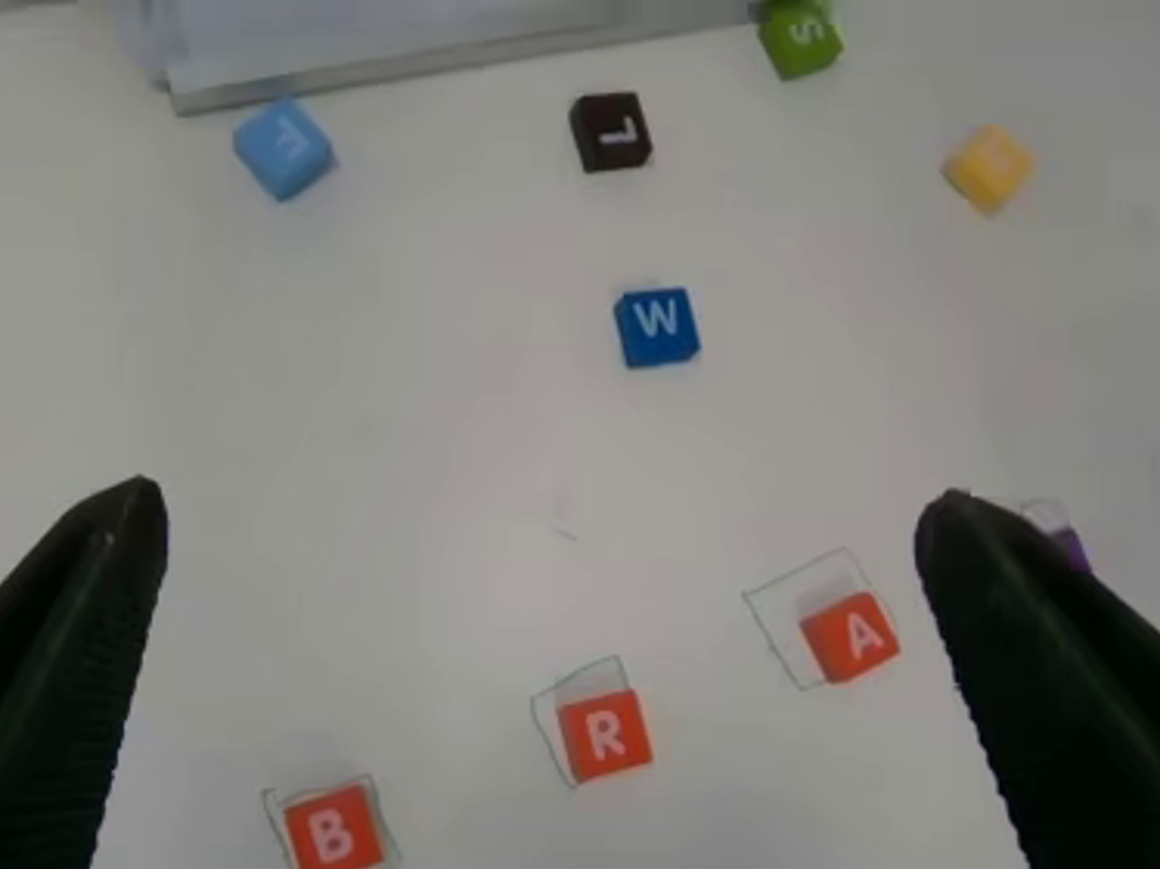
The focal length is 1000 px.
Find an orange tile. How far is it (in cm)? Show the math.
Location: (851, 634)
Opposite edges: (817, 655), (886, 618)
Span in the image = √((886 - 817)² + (655 - 618)²) = 78 px
True span ≈ 3.5 cm
Distance = focal length × true span / span in the image = 1000 × 3.5 / 78 = 44.9 cm
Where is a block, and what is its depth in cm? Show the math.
Location: (283, 150)
Opposite edges: (257, 115), (311, 183)
Span in the image = √((311 - 257)² + (183 - 115)²) = 87 px
True span ≈ 3.5 cm
Distance = focal length × true span / span in the image = 1000 × 3.5 / 87 = 40.2 cm
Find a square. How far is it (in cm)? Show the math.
Location: (649, 311)
Opposite edges: (651, 292), (663, 366)
Span in the image = √((663 - 651)² + (366 - 292)²) = 75 px
True span ≈ 3.2 cm
Distance = focal length × true span / span in the image = 1000 × 3.2 / 75 = 42.7 cm
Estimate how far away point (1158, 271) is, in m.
0.52
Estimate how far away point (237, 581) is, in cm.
38.8
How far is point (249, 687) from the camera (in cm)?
38.1
